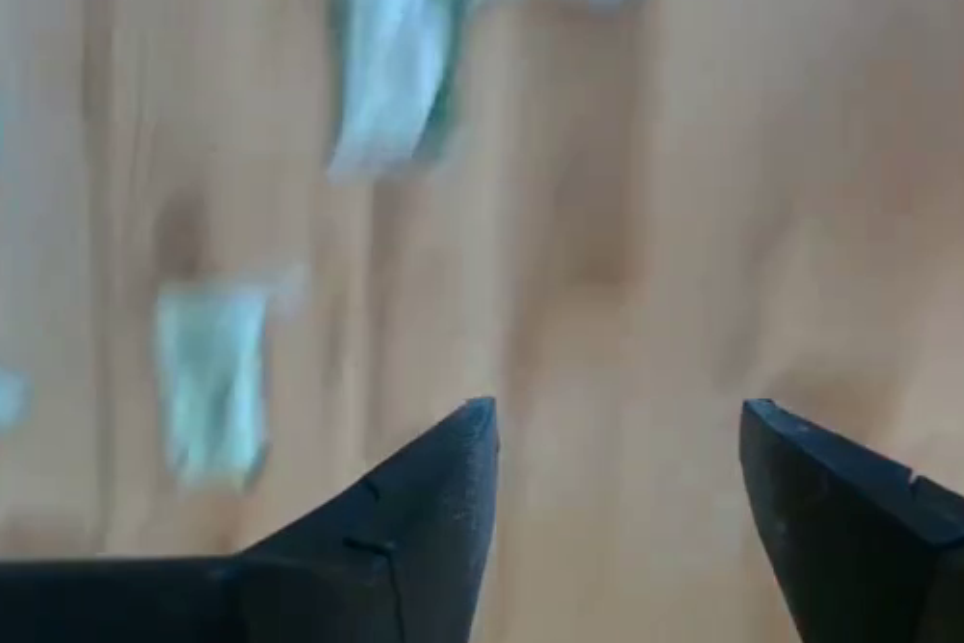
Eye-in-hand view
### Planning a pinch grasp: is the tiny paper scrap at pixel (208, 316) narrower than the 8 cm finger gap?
Yes

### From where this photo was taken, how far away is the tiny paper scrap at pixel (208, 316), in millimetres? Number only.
210

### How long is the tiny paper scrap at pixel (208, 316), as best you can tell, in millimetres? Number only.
69

